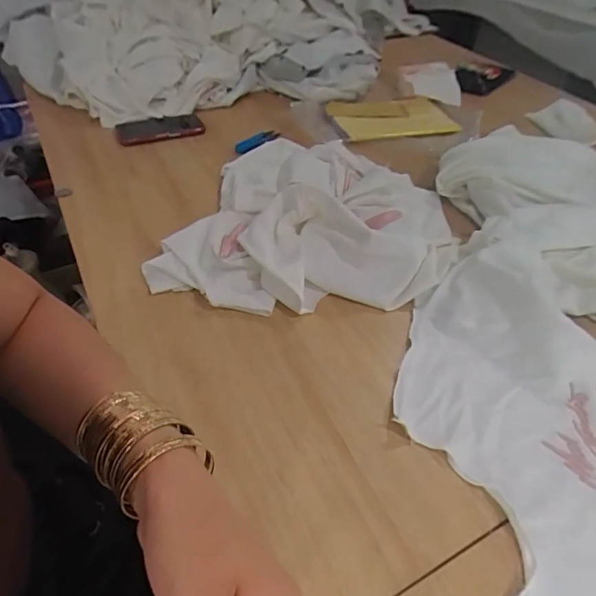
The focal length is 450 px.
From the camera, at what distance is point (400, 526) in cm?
39.2

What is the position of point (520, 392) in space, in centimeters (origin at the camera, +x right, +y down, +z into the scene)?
(24.0, 10.2, 48.6)

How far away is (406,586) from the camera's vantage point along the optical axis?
14.02 inches

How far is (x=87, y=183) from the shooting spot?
0.79m

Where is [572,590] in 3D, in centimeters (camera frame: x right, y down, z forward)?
(21.4, 22.8, 35.1)

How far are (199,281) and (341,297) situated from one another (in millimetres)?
184

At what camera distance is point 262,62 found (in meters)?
1.13

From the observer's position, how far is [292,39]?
43.80 inches

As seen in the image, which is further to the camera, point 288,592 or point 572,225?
point 572,225

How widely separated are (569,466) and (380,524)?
19.4cm

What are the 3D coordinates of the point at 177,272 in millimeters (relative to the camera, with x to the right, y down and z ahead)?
(-159, -34, 594)

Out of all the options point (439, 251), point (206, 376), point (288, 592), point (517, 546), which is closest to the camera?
point (288, 592)

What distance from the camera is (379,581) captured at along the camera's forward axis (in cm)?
35.8

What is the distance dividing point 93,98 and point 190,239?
1.701 feet

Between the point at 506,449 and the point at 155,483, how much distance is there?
0.35m

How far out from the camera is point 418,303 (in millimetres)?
572

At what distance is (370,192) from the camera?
66.1cm

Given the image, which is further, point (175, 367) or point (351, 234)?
point (351, 234)

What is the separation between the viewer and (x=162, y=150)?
34.41 inches

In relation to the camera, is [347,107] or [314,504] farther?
[347,107]

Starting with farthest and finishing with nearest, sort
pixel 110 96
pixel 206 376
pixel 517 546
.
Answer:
pixel 110 96
pixel 206 376
pixel 517 546

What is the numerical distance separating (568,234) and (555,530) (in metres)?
0.39

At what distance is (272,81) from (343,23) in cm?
24.2
